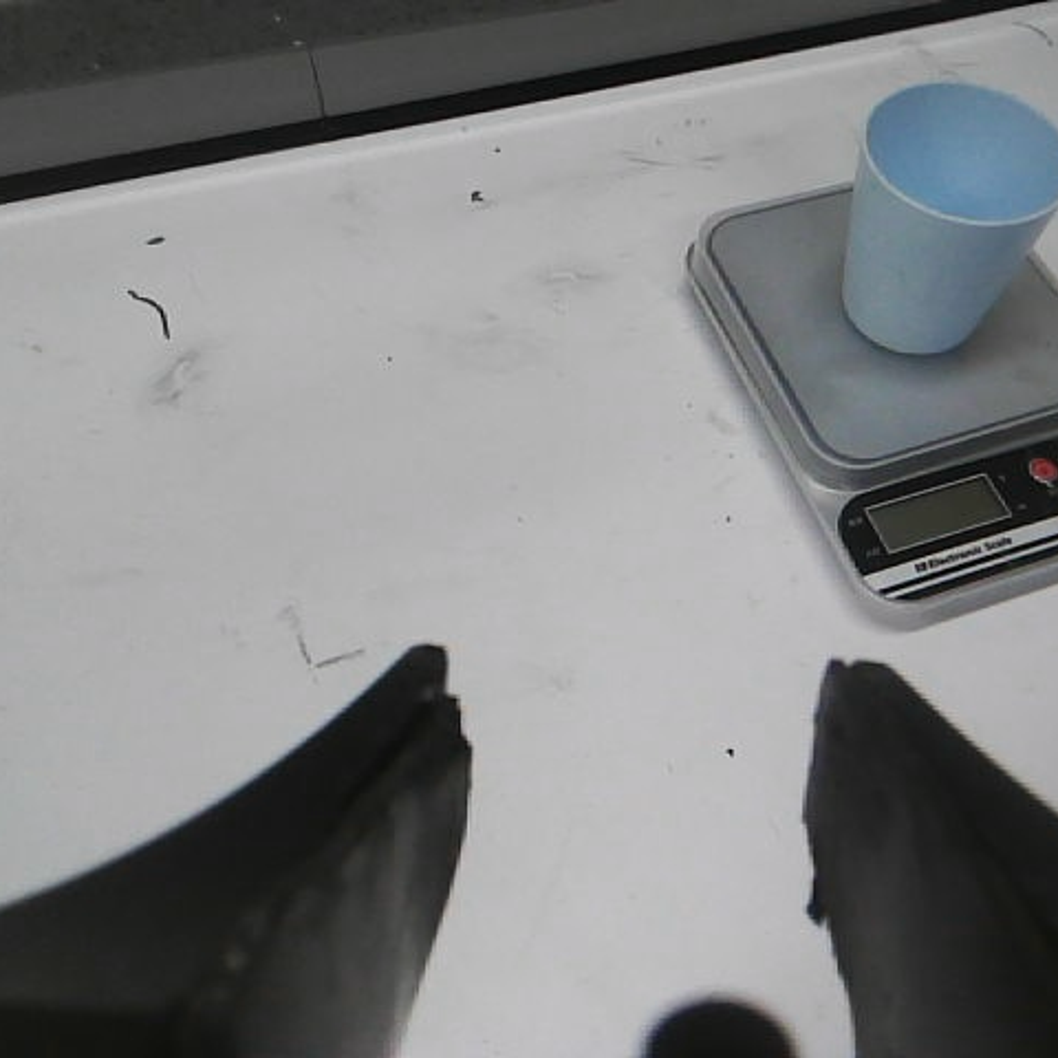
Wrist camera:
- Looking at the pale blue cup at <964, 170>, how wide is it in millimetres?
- The pale blue cup at <964, 170>: about 66mm.
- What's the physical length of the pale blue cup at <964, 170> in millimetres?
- Probably 99mm.
